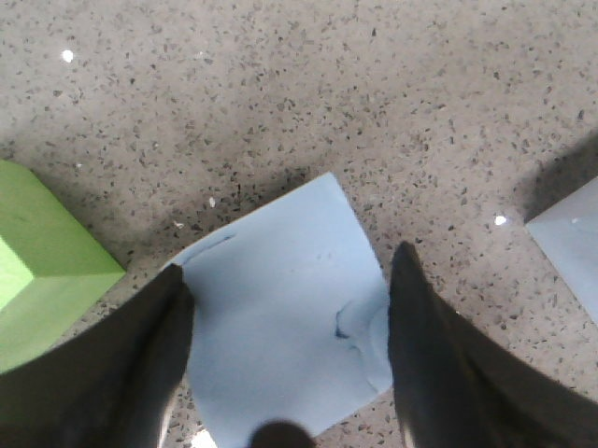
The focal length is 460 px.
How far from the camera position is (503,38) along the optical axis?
0.625 ft

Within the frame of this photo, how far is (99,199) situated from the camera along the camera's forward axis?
183mm

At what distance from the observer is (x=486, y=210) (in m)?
0.182

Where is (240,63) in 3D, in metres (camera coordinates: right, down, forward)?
(-0.025, -0.058, 0.190)

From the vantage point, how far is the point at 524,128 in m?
0.186

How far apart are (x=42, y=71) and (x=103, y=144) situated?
0.134ft

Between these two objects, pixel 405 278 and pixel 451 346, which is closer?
pixel 451 346

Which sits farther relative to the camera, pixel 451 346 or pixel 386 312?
pixel 386 312

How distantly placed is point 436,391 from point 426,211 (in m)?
0.105

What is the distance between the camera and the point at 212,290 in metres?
0.120

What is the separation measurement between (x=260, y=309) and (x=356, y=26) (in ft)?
0.424

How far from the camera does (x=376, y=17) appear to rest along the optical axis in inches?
7.57

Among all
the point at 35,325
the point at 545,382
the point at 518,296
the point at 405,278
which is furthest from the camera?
the point at 518,296

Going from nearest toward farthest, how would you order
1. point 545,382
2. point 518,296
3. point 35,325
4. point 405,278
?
point 545,382, point 405,278, point 35,325, point 518,296

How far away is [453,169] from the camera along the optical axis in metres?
0.184

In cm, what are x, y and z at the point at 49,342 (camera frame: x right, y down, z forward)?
(-9.4, 5.2, 17.3)

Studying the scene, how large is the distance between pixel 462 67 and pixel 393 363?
130 mm

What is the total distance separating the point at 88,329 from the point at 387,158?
132 mm

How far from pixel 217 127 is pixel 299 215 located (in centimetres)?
8.0

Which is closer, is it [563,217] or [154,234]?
[563,217]

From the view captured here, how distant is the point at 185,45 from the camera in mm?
192

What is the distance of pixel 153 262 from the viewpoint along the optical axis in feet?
0.590

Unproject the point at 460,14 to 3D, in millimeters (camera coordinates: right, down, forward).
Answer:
(67, -79, 192)
